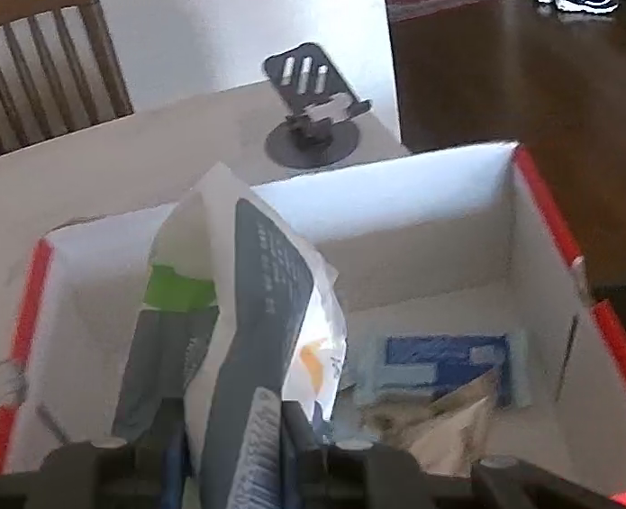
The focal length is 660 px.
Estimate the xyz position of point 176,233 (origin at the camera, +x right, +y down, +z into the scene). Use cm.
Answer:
(-3.2, -0.5, 15.3)

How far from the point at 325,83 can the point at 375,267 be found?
0.19 meters

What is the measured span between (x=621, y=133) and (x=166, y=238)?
1894 millimetres

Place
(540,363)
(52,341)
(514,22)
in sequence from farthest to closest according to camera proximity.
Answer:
(514,22) > (540,363) > (52,341)

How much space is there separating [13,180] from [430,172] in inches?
17.27

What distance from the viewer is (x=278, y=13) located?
1305 mm

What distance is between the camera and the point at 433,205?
381 millimetres

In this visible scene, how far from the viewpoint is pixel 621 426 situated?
0.855 ft

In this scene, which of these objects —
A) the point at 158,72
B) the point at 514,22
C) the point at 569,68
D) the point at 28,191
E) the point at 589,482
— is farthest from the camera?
the point at 514,22

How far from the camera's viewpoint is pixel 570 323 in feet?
1.03

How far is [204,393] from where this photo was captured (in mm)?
116

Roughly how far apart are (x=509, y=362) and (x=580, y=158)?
152.0cm

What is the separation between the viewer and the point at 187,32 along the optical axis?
4.194 ft

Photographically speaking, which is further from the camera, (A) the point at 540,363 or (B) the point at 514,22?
(B) the point at 514,22

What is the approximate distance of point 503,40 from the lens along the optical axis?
2.21 meters

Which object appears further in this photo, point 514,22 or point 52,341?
point 514,22

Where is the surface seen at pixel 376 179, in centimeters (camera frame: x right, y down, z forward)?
(3.5, -4.1, 36.6)

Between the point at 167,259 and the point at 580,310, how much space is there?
0.21 meters

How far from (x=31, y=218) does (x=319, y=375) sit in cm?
50.6

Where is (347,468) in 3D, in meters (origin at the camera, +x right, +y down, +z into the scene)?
(0.006, 0.032, 0.099)

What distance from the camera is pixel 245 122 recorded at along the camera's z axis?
621 millimetres

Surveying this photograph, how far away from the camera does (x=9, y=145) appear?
1.26 meters

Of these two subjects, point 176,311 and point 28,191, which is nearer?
point 176,311
